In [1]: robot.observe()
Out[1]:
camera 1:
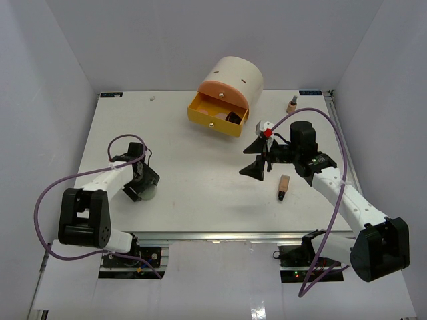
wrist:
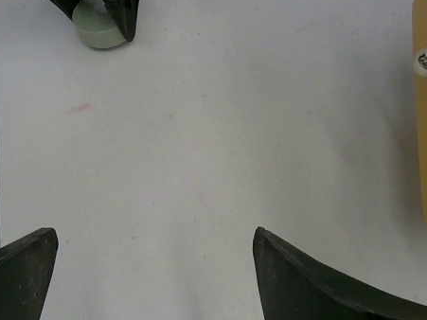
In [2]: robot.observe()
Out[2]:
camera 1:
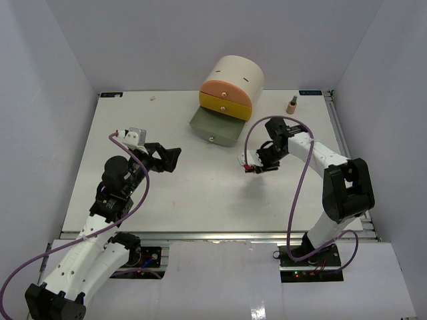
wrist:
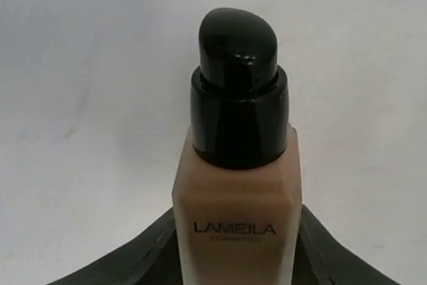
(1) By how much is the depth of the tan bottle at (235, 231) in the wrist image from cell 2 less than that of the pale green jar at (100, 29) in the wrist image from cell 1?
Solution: 32.9 cm
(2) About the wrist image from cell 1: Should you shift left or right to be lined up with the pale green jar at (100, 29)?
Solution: left
